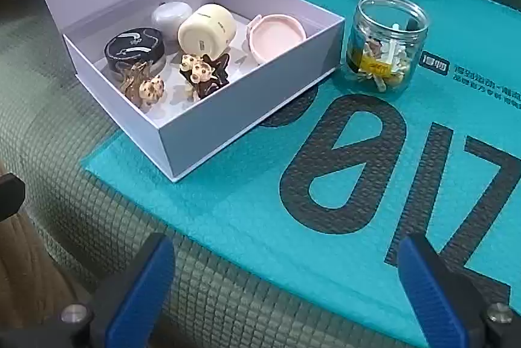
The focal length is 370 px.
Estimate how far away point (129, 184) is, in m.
0.299
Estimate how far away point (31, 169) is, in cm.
32.9
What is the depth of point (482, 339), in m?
0.066
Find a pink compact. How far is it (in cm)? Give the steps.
Position in the image: (274, 34)
Endpoints: (248, 46), (296, 20)
Size in the image = √((296 − 248)² + (46 − 20)²) = 55 px
Physical size ≈ 6.0 cm
Depth = focal length × physical size ÷ size in the image = 370 × 6.0 ÷ 55 = 40.4 cm
